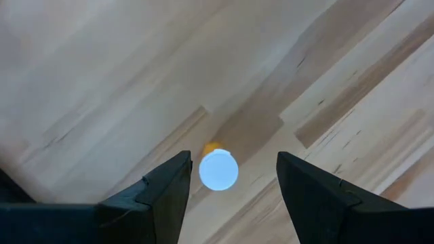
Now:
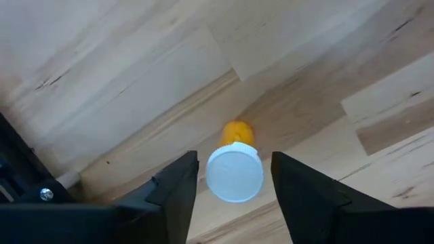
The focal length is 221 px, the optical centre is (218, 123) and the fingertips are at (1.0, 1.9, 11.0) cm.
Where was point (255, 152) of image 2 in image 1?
[230, 154]
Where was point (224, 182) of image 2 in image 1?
[212, 176]
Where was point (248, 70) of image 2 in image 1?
[213, 104]
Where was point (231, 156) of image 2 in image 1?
[215, 158]
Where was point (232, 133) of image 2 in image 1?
[211, 148]
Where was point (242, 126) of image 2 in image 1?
[216, 144]
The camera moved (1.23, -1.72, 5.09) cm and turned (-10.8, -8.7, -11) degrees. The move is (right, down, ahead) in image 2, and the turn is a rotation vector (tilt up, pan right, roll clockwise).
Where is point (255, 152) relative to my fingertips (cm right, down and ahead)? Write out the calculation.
Same point in image 1: (230, 154)
Lens distortion: small
Without the rotation = (230, 154) rotated by (10.8, 8.7, 11) degrees = (262, 117)
Parallax in y = 117 - 152 = -35 px
Pixels from centre = 117 - 123 = -6 px
Depth = (focal length * move down - pixels from centre * move ahead) / parallax = (221 * (-1.72) - (-6) * 5.09) / (-35) = (-380.12 - (-30.54)) / (-35) = -349.58 / (-35) = 10.0 cm
Right of the camera = (x - centre x) * depth / focal length = (255 - 218) * 10.0 / 221 = 1.7 cm
Down from the camera = (y - centre y) * depth / focal length = (152 - 123) * 10.0 / 221 = 1.3 cm
Offset = (right, down, depth) - fingertips = (1.7, 1.3, 10.0) - (1.0, 1.9, 11.0) = (0.7, -0.6, -1.0) cm
Between the fingers? yes
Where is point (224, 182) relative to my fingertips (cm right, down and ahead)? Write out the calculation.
Same point in image 1: (212, 176)
Lens distortion: small
Without the rotation = (212, 176) rotated by (10.8, 8.7, 11) degrees = (239, 135)
Parallax in y = 135 - 182 = -47 px
Pixels from centre = 135 - 123 = 12 px
Depth = (focal length * move down - pixels from centre * move ahead) / parallax = (221 * (-1.72) - 12 * 5.09) / (-47) = (-380.12 - 61.08) / (-47) = -441.2 / (-47) = 9.4 cm
Right of the camera = (x - centre x) * depth / focal length = (224 - 218) * 9.4 / 221 = 0.3 cm
Down from the camera = (y - centre y) * depth / focal length = (182 - 123) * 9.4 / 221 = 2.5 cm
Offset = (right, down, depth) - fingertips = (0.3, 2.5, 9.4) - (1.0, 1.9, 11.0) = (-0.7, 0.6, -1.6) cm
Between the fingers? yes
